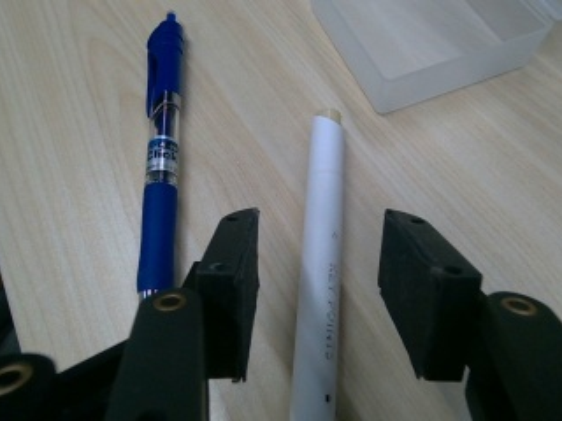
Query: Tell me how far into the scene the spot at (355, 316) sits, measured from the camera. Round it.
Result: about 12 centimetres
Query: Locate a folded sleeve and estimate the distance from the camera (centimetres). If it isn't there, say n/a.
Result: n/a
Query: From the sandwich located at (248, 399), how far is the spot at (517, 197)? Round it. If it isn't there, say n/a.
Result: n/a
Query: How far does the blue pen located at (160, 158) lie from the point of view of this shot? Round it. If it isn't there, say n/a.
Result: about 14 centimetres
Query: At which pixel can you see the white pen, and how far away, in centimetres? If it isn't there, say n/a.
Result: (325, 185), 13 centimetres
